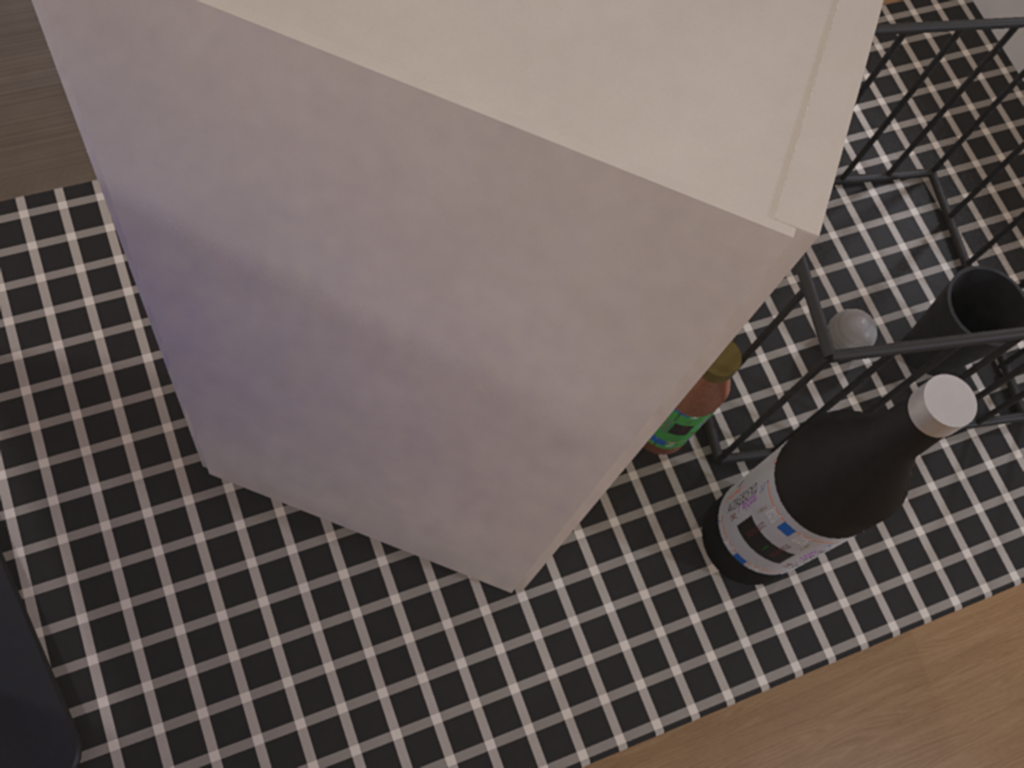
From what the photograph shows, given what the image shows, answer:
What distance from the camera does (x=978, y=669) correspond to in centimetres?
156.3

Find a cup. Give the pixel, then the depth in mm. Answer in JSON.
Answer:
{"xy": [975, 309], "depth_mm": 902}

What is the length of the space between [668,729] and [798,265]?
348mm

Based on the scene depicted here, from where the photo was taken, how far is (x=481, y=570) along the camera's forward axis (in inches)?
30.18

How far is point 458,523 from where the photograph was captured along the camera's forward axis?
0.682m

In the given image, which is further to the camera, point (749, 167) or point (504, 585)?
point (504, 585)

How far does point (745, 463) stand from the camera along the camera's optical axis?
864 mm

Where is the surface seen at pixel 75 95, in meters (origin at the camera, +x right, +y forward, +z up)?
(-0.155, 0.377, 0.102)

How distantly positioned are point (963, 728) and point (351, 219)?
1450 mm

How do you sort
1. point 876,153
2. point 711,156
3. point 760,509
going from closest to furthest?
1. point 711,156
2. point 760,509
3. point 876,153

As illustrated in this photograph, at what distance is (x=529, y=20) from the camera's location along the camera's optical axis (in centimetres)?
32.3

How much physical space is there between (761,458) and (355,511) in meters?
0.334

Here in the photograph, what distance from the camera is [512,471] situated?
562 mm

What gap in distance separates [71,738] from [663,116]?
0.600 metres

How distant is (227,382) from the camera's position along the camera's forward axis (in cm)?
59.5

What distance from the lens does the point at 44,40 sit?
1020 millimetres

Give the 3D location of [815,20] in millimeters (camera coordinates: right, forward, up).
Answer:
(97, 341, 117)

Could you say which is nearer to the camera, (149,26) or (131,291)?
(149,26)
